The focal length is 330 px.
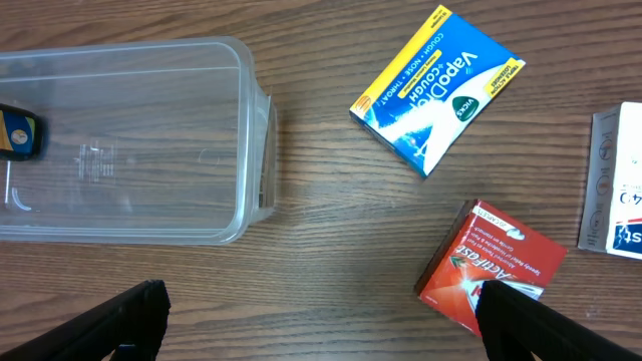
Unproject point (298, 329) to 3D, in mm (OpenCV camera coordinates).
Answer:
(-17, 132, 284)

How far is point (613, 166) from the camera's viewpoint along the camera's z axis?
22.3 centimetres

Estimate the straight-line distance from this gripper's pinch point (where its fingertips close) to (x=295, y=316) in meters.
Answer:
0.210

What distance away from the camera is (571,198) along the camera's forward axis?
256mm

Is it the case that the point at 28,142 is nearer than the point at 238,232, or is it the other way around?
the point at 238,232

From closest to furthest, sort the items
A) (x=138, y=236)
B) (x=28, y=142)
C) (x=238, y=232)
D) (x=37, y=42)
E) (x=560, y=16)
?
(x=238, y=232) < (x=138, y=236) < (x=560, y=16) < (x=28, y=142) < (x=37, y=42)

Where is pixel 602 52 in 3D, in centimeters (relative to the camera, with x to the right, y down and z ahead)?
(23.0, -10.2, 26.1)

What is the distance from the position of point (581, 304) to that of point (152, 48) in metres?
0.366

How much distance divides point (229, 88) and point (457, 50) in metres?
0.193

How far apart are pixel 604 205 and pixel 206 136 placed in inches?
12.85

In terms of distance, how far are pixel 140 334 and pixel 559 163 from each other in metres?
0.302

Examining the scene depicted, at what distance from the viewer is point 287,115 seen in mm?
300

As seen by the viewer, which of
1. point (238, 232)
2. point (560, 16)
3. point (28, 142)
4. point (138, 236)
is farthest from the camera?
point (28, 142)

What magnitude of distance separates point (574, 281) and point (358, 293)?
16.9 centimetres

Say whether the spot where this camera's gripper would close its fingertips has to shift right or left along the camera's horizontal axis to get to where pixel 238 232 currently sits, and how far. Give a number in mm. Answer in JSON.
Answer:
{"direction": "left", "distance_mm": 48}

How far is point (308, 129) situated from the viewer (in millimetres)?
296

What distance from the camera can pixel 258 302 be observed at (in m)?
0.292

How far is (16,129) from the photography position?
1.015 feet

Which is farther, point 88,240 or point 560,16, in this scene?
point 560,16

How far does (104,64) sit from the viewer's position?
241mm

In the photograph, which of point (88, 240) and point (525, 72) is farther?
point (525, 72)

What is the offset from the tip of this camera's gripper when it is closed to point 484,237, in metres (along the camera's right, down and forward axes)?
(0.120, 0.007, 0.138)

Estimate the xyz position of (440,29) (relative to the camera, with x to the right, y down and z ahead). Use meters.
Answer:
(0.097, -0.118, 0.255)

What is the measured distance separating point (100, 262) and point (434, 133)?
1.098 feet

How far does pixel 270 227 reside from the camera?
11.62 inches

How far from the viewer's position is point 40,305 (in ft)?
1.076

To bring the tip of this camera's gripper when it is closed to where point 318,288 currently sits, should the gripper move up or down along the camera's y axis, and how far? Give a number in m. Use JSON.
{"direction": "down", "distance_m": 0.061}
